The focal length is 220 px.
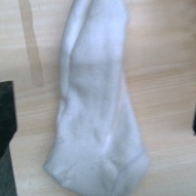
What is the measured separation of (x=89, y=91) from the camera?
0.181 m

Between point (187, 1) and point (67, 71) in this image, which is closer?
point (67, 71)

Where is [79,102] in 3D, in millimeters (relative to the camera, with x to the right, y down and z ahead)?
(-15, 3, 184)

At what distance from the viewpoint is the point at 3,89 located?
9.0 cm

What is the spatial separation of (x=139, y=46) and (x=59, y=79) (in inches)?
3.09

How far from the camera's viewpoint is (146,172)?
19.8 cm

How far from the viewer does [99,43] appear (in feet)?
0.550

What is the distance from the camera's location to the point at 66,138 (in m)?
0.183

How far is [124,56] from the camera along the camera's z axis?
0.200 metres

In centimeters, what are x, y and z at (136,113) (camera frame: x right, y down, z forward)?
(3.4, 1.4, 19.9)

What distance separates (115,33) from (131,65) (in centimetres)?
4.2

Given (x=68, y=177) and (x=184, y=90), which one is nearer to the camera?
(x=68, y=177)

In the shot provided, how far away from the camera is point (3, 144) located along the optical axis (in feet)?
0.289

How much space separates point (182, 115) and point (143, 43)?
0.242 ft

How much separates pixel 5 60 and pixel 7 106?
4.43 inches

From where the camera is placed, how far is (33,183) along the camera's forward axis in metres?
0.189
